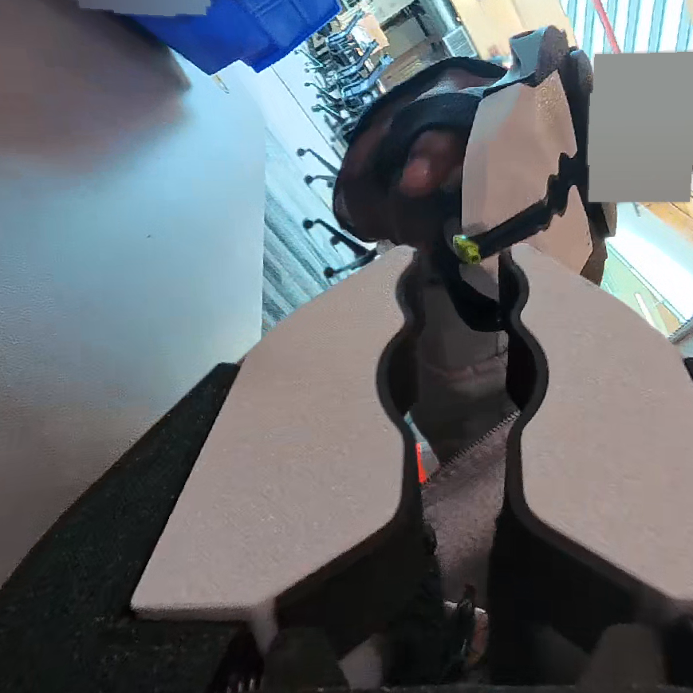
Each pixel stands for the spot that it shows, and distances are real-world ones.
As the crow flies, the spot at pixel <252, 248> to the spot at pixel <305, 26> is 17.1 cm.
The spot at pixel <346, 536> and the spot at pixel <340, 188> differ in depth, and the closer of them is the spot at pixel <346, 536>.
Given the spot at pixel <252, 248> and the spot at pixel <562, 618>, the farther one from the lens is the spot at pixel <252, 248>.
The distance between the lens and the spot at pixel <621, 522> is 6.8 cm.
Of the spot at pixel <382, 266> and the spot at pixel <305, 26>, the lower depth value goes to the spot at pixel <382, 266>.
